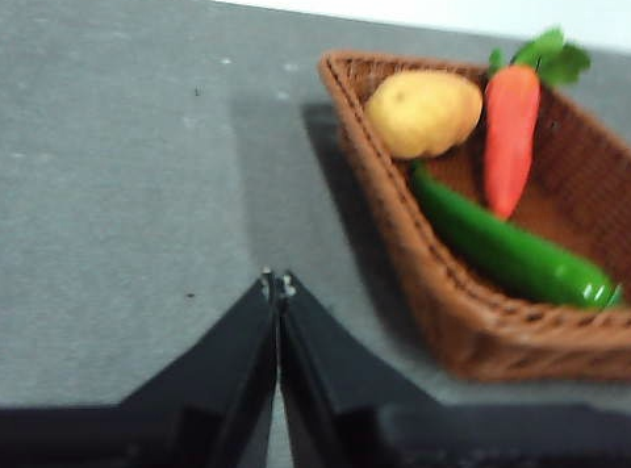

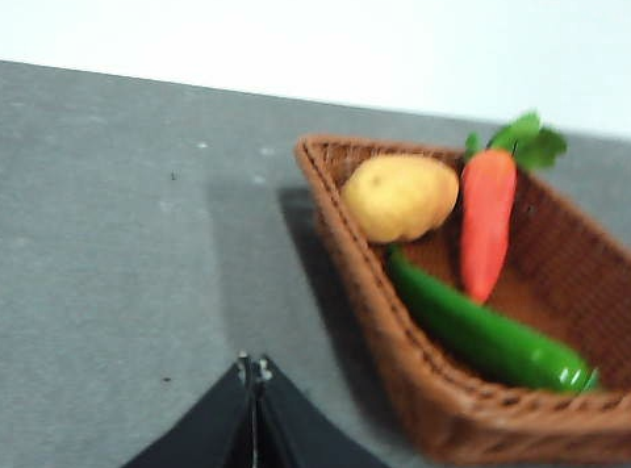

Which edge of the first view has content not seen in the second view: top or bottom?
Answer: Bottom.
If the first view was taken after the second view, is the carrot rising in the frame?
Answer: Yes.
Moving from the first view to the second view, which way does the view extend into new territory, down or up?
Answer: Up.
